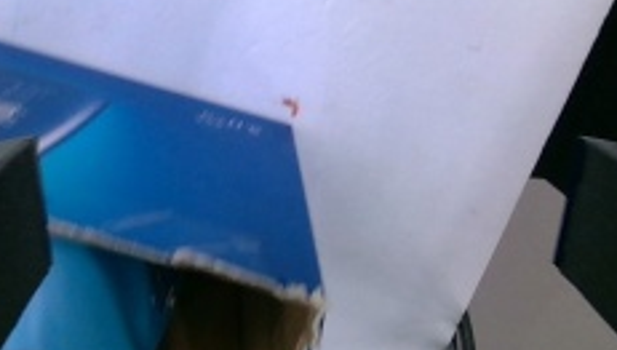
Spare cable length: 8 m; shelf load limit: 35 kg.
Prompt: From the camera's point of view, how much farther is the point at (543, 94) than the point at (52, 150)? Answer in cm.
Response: 14.0 centimeters

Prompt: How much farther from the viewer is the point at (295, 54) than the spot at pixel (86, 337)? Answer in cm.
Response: 14.5 centimeters

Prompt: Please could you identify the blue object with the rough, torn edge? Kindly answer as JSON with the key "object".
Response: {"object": "cardboard box"}

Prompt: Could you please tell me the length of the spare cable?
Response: 8 m

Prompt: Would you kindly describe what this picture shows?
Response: A close view from a gripper shows a blue cardboard box with a torn, open edge against a white surface that has a small reddish mark on it, with dark gripper jaws at the left and right edges.

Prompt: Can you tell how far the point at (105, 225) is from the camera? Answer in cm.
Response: 16.0 centimeters

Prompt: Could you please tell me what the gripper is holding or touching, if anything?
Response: Nothing that can be seen

